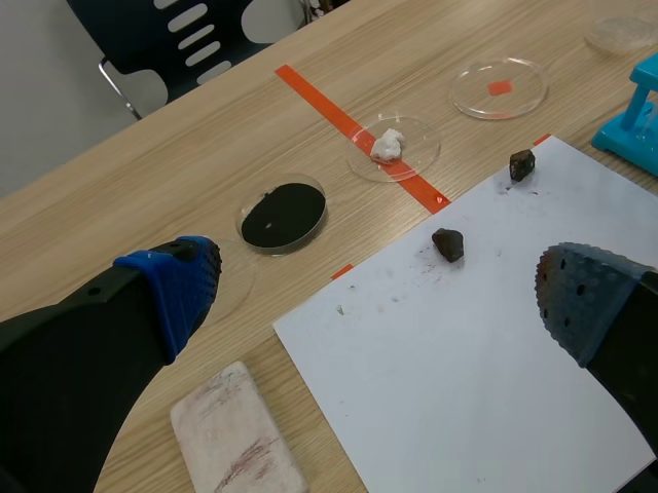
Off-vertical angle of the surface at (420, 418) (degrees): 89
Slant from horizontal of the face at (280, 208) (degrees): 2
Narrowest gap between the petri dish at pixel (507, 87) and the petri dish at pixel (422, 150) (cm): 3.6
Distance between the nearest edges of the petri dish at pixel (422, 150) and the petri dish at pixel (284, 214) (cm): 3.4
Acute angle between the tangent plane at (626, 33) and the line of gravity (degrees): 89
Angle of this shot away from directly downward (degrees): 38
